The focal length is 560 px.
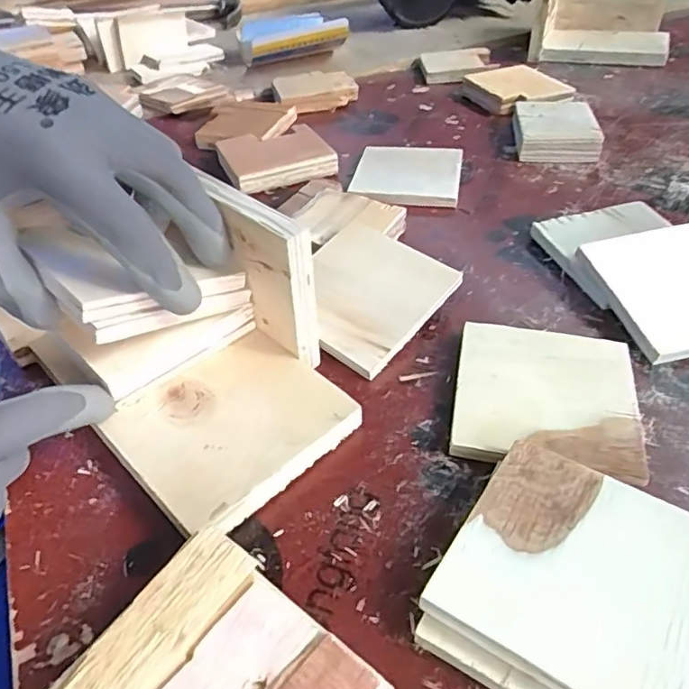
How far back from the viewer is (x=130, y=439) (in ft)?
0.904

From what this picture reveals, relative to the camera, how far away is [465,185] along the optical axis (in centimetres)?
48.3

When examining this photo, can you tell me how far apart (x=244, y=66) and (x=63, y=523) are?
0.631 m

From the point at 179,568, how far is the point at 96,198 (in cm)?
15.4

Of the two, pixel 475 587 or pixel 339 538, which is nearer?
pixel 475 587

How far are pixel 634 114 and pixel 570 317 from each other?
0.341 m

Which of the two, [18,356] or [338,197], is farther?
[338,197]

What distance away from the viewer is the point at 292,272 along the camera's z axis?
276 mm

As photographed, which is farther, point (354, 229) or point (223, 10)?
point (223, 10)

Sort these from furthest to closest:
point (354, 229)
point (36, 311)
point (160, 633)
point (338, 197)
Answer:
point (338, 197)
point (354, 229)
point (36, 311)
point (160, 633)

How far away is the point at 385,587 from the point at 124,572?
0.115 metres

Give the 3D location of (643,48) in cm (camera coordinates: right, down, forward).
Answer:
(35.7, -35.4, 67.4)

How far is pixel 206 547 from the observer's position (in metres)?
0.219

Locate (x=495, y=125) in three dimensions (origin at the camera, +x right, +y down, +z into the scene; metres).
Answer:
(0.155, -0.224, 0.576)

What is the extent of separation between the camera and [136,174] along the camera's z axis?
25.5cm

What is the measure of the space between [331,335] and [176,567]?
160 millimetres

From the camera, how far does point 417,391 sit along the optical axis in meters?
0.316

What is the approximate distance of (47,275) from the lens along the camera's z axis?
264 millimetres

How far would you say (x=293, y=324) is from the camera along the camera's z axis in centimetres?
30.3

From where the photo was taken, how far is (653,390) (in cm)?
31.0

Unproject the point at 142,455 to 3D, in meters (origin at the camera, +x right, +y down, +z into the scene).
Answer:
(-0.097, 0.053, 0.268)

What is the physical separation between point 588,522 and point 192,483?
0.172 meters

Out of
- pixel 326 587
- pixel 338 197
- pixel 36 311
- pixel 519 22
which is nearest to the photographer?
pixel 326 587
